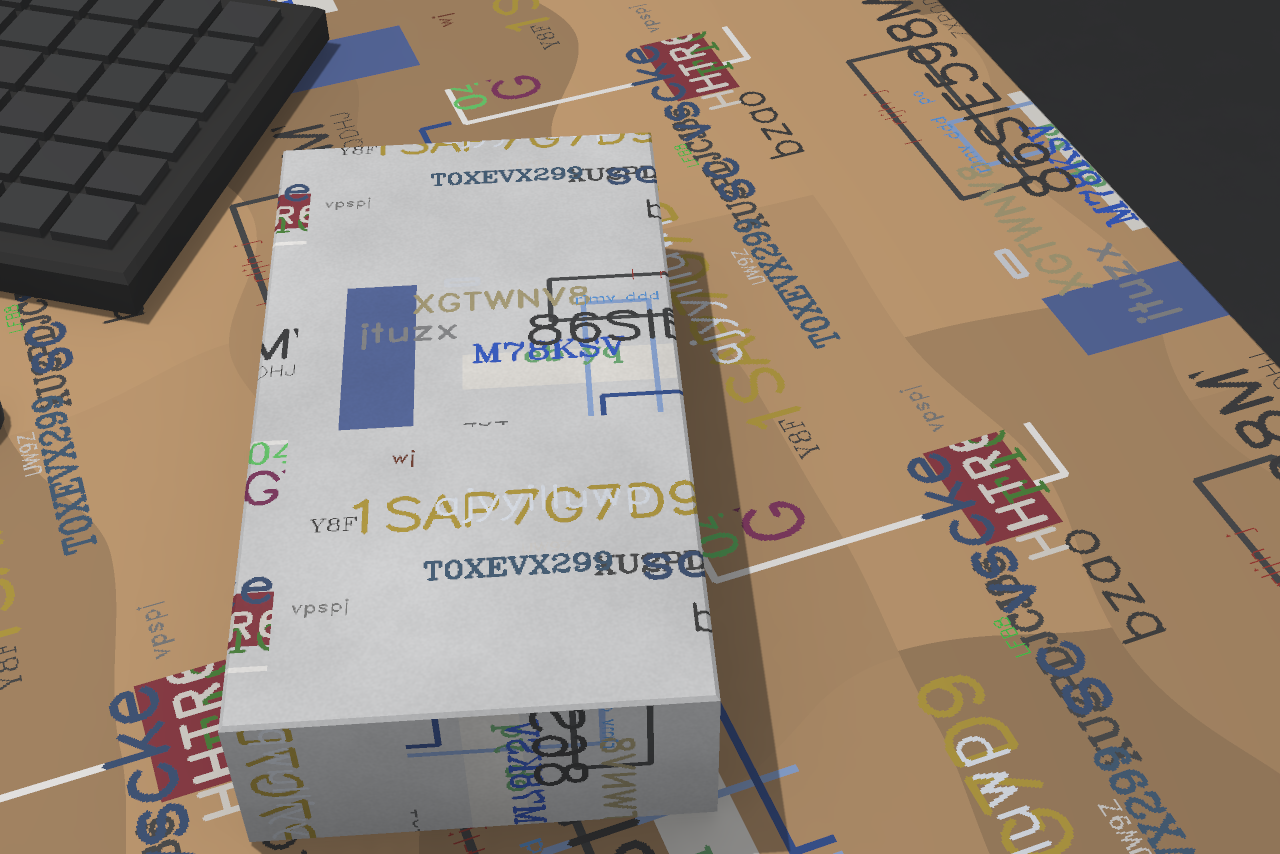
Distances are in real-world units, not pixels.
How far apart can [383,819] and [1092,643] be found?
6.02 inches

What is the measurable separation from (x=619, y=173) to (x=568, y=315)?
0.053 m

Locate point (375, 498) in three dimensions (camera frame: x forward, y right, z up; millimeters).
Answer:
(380, -54, -14)

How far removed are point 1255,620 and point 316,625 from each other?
0.652 feet

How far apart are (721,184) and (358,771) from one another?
0.222 m

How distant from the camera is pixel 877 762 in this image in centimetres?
37.7

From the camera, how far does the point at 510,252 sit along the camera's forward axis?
1.428ft

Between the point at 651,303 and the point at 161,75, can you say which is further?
the point at 161,75

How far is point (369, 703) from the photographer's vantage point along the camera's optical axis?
34.3cm

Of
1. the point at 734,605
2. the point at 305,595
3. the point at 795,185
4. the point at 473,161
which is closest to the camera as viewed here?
the point at 305,595

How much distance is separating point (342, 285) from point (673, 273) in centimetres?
9.7

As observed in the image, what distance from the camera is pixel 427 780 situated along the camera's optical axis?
13.97 inches

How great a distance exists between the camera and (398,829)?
0.366 meters

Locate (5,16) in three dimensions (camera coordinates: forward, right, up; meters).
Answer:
(0.547, -0.185, 0.120)

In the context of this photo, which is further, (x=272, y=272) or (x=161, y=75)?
(x=161, y=75)

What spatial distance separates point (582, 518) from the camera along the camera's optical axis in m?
0.375

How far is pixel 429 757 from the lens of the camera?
0.350 metres

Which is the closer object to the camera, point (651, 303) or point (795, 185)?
point (651, 303)

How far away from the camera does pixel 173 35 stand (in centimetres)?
53.9

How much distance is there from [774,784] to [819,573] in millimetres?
57

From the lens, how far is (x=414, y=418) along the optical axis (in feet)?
1.300

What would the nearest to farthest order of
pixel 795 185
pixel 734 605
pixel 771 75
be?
pixel 734 605
pixel 795 185
pixel 771 75

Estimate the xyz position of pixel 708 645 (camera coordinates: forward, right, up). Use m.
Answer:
(0.352, 0.013, -0.041)
